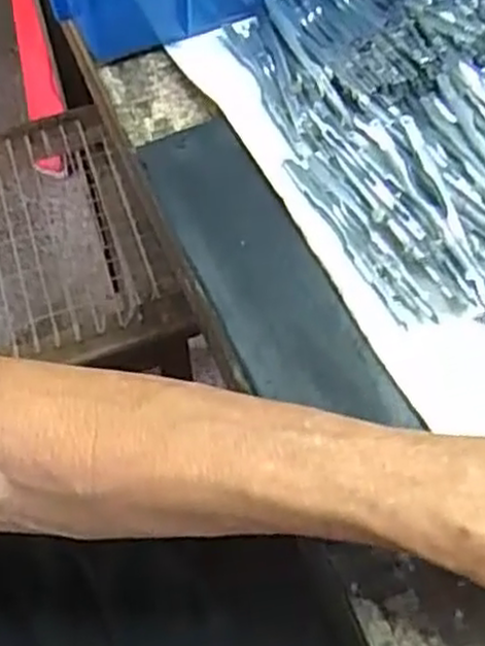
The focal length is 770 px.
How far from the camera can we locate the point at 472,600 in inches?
11.54

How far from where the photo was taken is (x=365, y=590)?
0.962 feet

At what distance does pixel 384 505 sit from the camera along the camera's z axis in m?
0.239

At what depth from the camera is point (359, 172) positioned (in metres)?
0.375

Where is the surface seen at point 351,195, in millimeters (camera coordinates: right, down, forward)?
(53, -63, 372)

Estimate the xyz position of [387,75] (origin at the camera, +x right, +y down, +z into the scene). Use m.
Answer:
(0.074, -0.127, 0.384)

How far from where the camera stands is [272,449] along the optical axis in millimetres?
250

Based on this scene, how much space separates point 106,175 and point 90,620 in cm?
38.7

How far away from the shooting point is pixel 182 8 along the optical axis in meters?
0.420

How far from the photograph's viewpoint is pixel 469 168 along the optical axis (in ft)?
1.203

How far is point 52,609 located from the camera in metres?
0.359

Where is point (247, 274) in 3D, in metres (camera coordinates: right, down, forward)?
(0.002, -0.023, 0.346)

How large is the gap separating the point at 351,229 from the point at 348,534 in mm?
164

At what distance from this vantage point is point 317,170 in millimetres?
382

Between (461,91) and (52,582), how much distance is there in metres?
0.313

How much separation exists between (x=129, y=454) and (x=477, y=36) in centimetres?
28.9

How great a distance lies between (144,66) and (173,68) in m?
0.018
